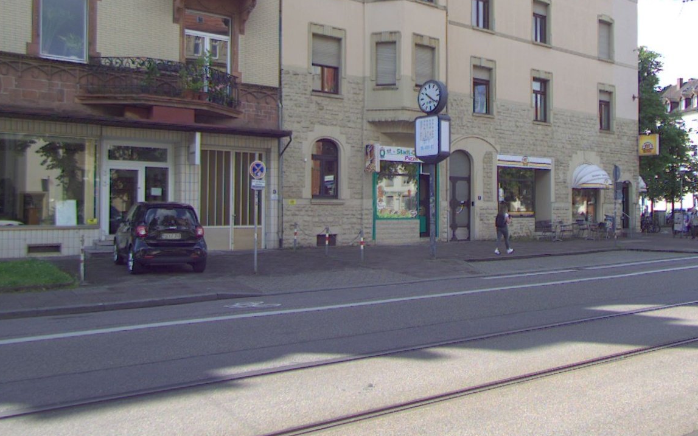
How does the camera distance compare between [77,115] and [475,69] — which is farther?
[475,69]

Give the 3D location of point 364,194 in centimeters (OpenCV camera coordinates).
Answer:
(58, -80, 2143)

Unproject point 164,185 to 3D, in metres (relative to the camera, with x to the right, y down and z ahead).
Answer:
(-5.61, -0.97, 18.25)

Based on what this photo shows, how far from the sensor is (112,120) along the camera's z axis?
1669 centimetres

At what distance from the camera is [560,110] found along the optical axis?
1098 inches

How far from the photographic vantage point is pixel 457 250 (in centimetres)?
1865

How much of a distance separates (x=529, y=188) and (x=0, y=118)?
20.4 meters

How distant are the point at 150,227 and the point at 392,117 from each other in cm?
1068

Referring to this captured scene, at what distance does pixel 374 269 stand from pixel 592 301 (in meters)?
6.15

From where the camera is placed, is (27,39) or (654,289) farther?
(27,39)

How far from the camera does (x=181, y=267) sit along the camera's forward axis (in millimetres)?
13557

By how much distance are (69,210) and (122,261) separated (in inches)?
124

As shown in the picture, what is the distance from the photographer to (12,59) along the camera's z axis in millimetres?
15305

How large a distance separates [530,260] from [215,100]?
1048 centimetres

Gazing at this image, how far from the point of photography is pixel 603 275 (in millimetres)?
13712

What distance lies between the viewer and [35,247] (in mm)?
15735

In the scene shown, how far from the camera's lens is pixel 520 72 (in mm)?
26267

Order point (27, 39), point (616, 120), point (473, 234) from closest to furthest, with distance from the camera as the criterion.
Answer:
point (27, 39), point (473, 234), point (616, 120)

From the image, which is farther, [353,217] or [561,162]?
[561,162]

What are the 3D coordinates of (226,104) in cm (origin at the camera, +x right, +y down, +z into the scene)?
(-374, -334, 1828)

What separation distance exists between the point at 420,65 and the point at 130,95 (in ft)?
34.0

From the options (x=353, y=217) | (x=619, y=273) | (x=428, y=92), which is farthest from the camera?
(x=353, y=217)

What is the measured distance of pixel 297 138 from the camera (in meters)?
20.0
